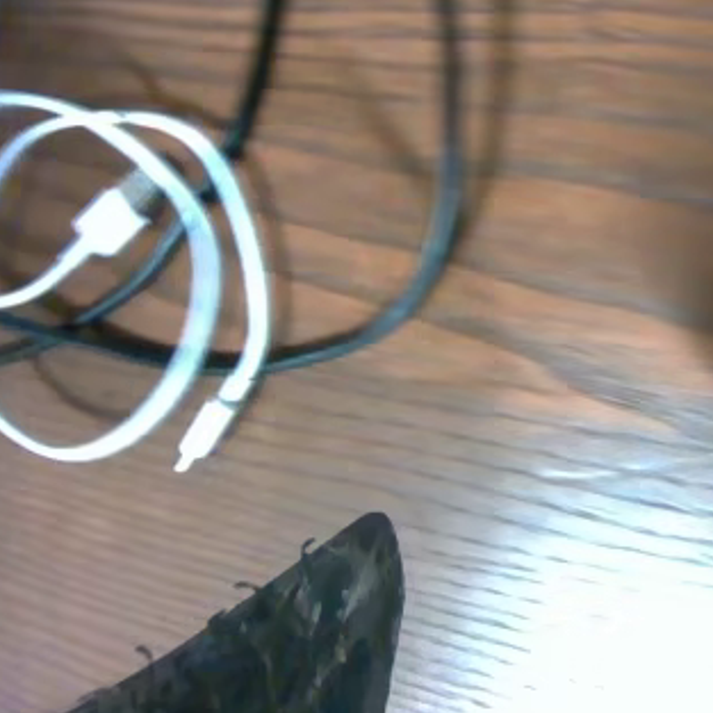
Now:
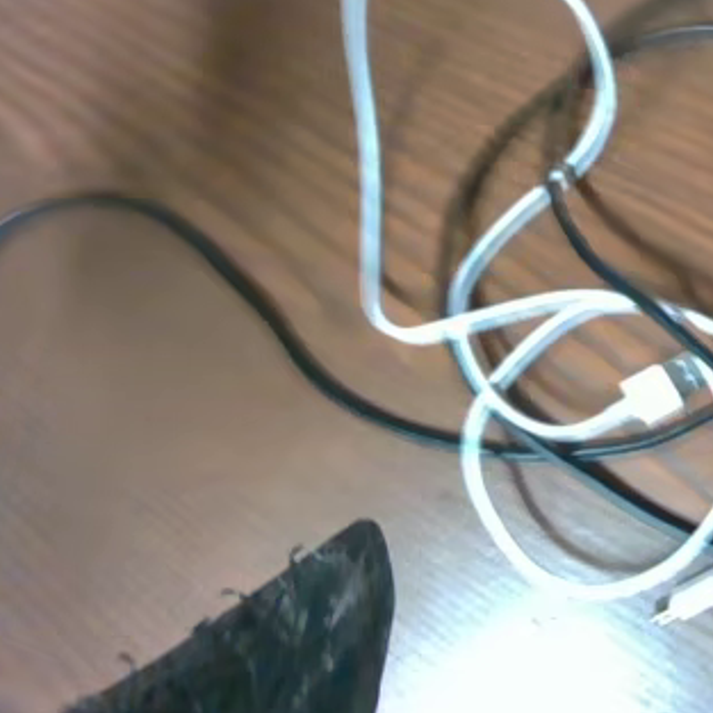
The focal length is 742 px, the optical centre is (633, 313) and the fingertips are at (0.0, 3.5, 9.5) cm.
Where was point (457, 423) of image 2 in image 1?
out of view
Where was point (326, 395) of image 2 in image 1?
out of view
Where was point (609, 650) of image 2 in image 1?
[157, 512]
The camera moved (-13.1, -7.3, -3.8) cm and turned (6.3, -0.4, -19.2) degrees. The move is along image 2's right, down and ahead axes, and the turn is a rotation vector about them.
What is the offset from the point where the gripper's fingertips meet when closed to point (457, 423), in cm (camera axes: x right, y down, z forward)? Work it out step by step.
Match in image 1: out of view, so can't triangulate
Estimated depth ≈ 25.8 cm
Right of the camera = (x − centre x) × depth / focal length = (457 − 633) × 25.8 / 742 = -6.1 cm
Down from the camera = (y − centre y) × depth / focal length = (423 − 313) × 25.8 / 742 = 3.8 cm
Offset = (right, down, depth) − fingertips = (-6.1, 3.8, 25.8) − (0.0, 3.5, 9.5) = (-6.1, 0.3, 16.3) cm
If I closed now, would that point be between the fingertips? no
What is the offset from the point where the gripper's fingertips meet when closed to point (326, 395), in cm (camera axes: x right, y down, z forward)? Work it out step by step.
Match in image 1: out of view, so can't triangulate
Estimated depth ≈ 27.1 cm
Right of the camera = (x − centre x) × depth / focal length = (326 − 633) × 27.1 / 742 = -11.2 cm
Down from the camera = (y − centre y) × depth / focal length = (395 − 313) × 27.1 / 742 = 3.0 cm
Offset = (right, down, depth) − fingertips = (-11.2, 3.0, 27.1) − (0.0, 3.5, 9.5) = (-11.2, -0.5, 17.6) cm
If I closed now, would that point be between the fingertips? no
